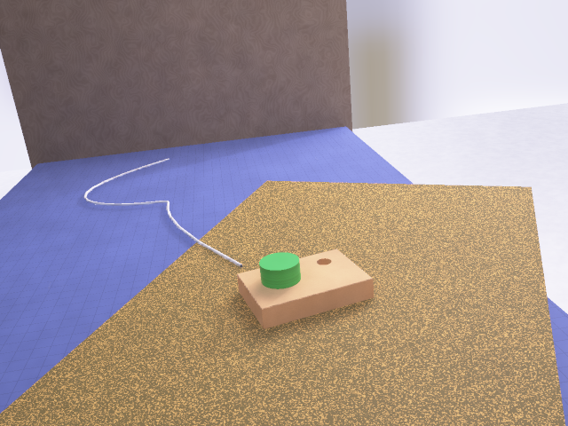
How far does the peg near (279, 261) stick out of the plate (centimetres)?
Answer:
1.6 cm
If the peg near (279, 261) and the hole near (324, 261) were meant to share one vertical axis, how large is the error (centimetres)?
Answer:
4.5 cm
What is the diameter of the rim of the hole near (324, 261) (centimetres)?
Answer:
1.3 cm
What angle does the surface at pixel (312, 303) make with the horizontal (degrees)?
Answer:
90°
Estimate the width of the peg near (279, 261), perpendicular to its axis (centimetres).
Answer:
3.2 cm
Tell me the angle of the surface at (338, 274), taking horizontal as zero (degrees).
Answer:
0°
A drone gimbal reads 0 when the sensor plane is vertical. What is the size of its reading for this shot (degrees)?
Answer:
21°
